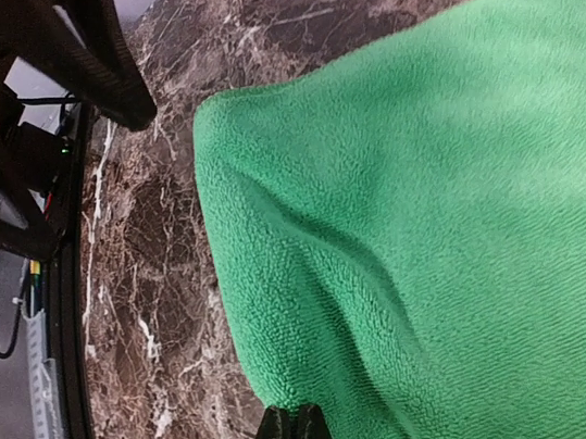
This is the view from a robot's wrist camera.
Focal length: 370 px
The direct distance between the surface at [80, 410] and the surface at [571, 73] works out to 32.9 cm.
From the viewpoint of this photo, the surface at [444, 168] is 11.0 cm away.
Seen from the camera, the surface at [69, 383] lies at a depth of 23.2 cm.
Measured from the camera, the closer of the surface at [44, 88] and the surface at [207, 95] is the surface at [207, 95].
